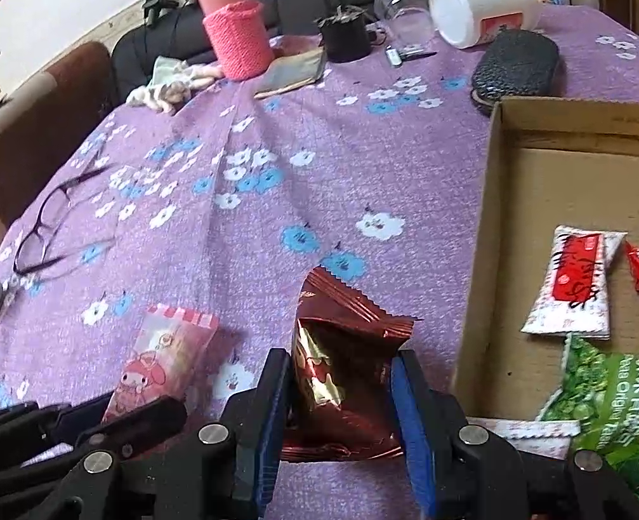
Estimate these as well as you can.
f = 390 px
**From the camera, how far is the cloth at (166, 90)?
A) 50.4 centimeters B) 110.1 centimeters**
A

**Less than 30 centimeters between the lens and the surface at (507, 186)?
A) No B) Yes**
B

**is the white-red packet at (575, 289) closer than 7 centimeters to the camera
A) Yes B) No**
B

**Depth-wise, the pink bottle at (233, 30) or the dark red foil snack packet at (344, 365): which comes first?
A) the dark red foil snack packet B) the pink bottle**
A

**What's the depth to the surface at (65, 377)?
A) 35.0 centimeters B) 22.7 centimeters C) 14.7 centimeters**
B

